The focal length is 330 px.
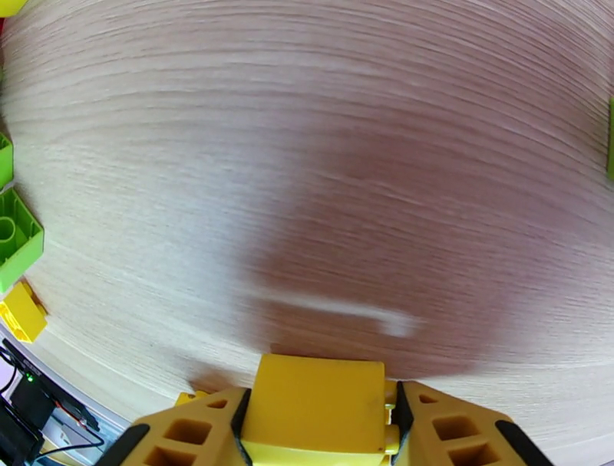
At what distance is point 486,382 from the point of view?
0.302 ft

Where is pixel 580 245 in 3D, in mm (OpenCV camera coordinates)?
(68, 1, 60)

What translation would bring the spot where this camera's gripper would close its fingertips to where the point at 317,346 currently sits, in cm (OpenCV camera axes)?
(-0.2, -1.8, 0.4)

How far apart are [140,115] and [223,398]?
7.7 cm

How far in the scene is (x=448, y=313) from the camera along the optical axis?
79mm

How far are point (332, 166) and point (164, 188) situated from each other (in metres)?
0.043

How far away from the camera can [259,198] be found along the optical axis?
0.071 metres

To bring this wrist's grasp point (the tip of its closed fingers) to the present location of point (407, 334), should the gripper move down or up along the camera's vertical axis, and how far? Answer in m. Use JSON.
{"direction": "up", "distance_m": 0.023}

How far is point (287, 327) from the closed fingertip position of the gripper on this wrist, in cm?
2.6

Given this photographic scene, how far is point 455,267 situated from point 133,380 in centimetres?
16.8

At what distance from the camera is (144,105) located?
0.063 meters

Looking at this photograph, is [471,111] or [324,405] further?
[324,405]

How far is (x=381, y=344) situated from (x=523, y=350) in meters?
0.048

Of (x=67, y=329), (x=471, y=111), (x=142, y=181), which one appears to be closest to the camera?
(x=471, y=111)

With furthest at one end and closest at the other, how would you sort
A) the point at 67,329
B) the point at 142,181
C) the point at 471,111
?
the point at 67,329, the point at 142,181, the point at 471,111

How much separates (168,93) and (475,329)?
99 millimetres

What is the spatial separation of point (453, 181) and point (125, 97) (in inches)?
3.11

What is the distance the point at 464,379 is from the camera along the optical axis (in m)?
0.092

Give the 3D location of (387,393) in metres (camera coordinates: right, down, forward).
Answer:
(0.021, 0.045, 0.086)

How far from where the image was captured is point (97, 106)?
0.065m

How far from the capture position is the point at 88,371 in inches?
6.48

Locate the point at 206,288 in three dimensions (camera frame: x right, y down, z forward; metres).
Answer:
(-0.032, 0.014, 0.090)

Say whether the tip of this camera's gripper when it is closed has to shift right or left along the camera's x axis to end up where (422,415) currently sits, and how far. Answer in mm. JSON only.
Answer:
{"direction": "right", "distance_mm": 24}

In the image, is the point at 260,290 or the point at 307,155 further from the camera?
the point at 260,290

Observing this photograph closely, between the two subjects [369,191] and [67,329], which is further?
[67,329]

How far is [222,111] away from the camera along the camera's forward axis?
62mm

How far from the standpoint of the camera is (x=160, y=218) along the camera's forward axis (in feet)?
0.262
